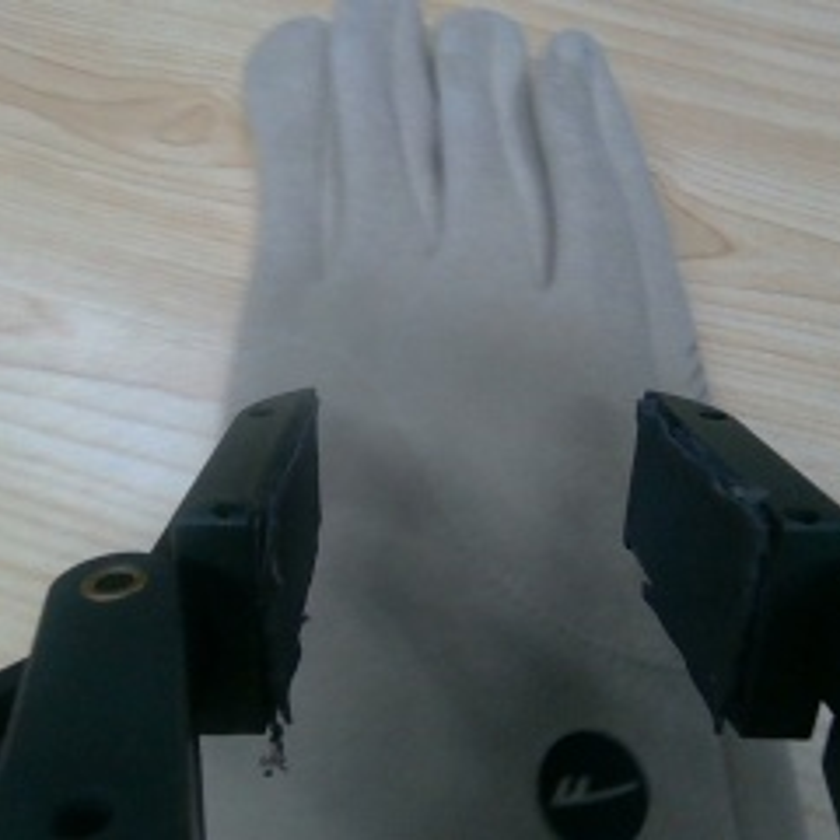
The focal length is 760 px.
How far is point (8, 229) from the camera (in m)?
0.164
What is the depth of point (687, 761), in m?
0.091
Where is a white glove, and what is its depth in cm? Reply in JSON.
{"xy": [467, 302], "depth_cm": 13.8}
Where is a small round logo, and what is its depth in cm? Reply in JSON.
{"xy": [589, 778], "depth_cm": 9.1}
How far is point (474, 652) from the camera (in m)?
0.097
